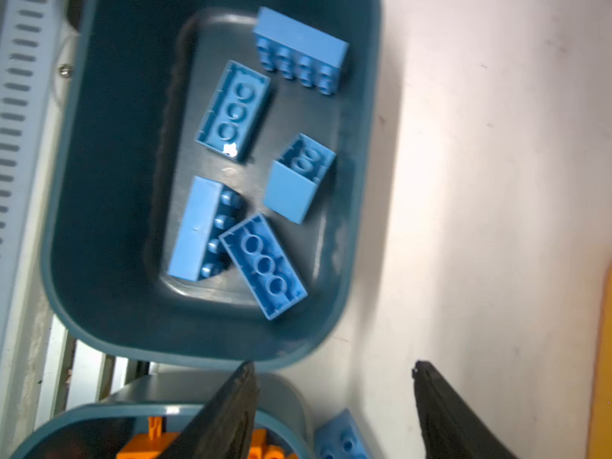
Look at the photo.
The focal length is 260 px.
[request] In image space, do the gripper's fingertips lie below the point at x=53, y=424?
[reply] No.
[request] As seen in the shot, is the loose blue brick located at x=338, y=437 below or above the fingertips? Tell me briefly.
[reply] The loose blue brick located at x=338, y=437 appears below the fingertips in the shot.
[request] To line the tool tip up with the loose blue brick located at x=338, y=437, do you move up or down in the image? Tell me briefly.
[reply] Down.
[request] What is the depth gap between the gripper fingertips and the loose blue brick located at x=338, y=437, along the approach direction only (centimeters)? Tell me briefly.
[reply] About 4.1cm.
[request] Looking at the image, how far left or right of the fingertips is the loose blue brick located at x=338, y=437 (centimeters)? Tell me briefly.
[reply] Roughly 0.6cm right for the loose blue brick located at x=338, y=437.
